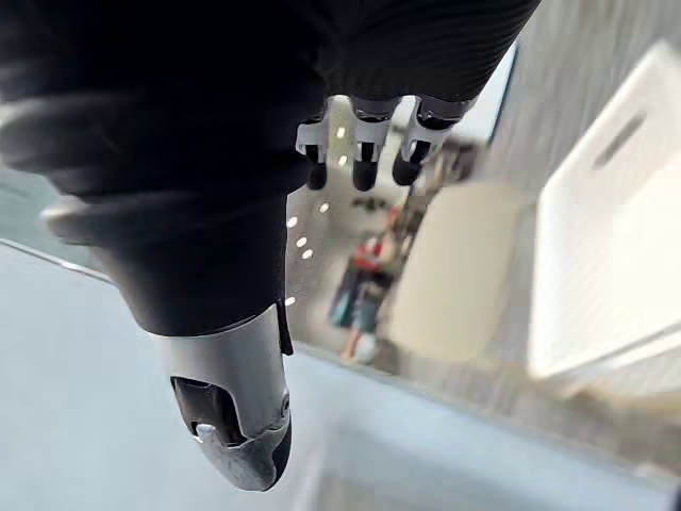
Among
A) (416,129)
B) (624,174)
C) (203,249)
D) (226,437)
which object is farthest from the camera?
(624,174)

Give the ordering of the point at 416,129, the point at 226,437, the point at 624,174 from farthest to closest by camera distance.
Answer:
the point at 624,174 > the point at 416,129 > the point at 226,437

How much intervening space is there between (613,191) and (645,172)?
48mm

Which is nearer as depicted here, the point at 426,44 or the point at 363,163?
the point at 426,44

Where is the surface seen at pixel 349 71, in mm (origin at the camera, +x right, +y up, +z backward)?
(4, 45, -74)

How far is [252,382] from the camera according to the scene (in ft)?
0.26

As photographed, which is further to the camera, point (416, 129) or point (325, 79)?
point (416, 129)

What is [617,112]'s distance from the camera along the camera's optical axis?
45.3cm

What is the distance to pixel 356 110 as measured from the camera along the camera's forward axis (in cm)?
10.9

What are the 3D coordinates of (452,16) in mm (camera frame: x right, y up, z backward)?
(24, 49, -63)

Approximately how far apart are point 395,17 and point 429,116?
0.06 meters

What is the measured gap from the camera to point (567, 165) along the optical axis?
0.54 metres

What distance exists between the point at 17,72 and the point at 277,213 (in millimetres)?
40

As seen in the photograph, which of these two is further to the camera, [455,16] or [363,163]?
[363,163]

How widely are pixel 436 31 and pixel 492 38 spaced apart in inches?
0.55

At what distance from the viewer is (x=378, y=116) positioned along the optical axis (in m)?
0.11

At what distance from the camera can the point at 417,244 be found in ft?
2.13

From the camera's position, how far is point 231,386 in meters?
0.08

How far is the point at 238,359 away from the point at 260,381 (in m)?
0.01

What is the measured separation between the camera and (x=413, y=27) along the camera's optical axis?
0.208 ft

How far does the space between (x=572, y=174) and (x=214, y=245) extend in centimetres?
64.2

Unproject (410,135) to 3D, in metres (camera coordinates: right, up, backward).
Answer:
(0.034, 0.056, -0.138)

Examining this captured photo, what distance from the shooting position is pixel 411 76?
80 mm
